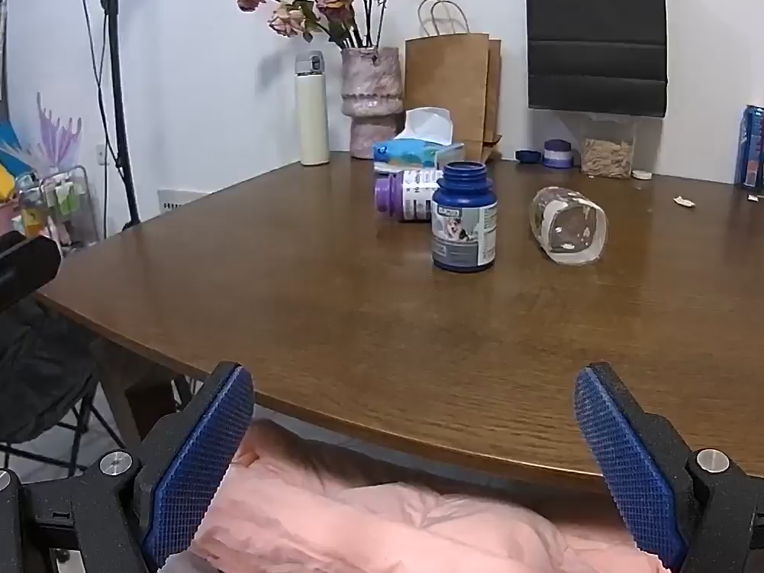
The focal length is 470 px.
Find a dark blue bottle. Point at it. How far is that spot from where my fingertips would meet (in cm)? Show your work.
Where the fingertips would meet: at (418, 365), depth: about 12.9 cm
Dark blue bottle: at (463, 217), depth: about 42.7 cm
Ahead = object depth - fingertip depth = 42.7 - 12.9 = 29.8 cm
Right of the fingertips: about 4.3 cm
Down from the fingertips: about -5.3 cm
Distance = sqrt(ahead^2 + right^2 + down^2) = sqrt(29.8^2 + 4.3^2 + (-5.3)^2) = 30.6 cm
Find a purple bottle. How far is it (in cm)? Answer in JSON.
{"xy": [401, 194], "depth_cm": 56.3}
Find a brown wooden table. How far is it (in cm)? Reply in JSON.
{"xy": [649, 328], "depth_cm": 33.6}
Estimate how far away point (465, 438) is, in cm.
24.3
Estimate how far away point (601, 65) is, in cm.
72.0
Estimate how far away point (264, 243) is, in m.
0.537
